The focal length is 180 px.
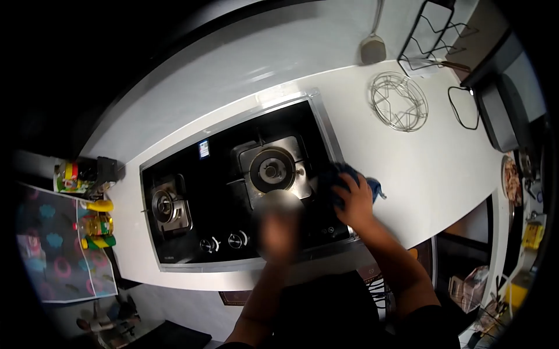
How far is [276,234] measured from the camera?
1.308ft

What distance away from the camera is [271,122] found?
51.3 centimetres

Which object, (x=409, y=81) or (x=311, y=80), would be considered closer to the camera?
(x=409, y=81)

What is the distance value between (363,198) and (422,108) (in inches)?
15.04

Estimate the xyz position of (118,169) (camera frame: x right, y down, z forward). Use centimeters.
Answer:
(-81.0, -2.2, 61.5)

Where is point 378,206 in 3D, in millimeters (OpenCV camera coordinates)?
(310, 102, 503)

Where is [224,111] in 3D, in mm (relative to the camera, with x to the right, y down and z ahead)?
(-195, -215, 573)

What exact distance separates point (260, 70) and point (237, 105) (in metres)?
0.172

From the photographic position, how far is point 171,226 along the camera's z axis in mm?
524

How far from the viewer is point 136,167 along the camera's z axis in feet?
2.075

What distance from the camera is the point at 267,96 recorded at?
0.543 meters

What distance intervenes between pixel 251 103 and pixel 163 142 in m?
0.397

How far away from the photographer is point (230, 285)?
0.525 m

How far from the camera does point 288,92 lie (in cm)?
53.9

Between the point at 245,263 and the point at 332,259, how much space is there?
26.2 cm

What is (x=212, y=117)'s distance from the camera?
1.904 ft

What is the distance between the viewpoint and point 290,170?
17.95 inches

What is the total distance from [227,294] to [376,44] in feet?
5.964

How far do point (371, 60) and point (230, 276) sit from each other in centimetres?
81.7
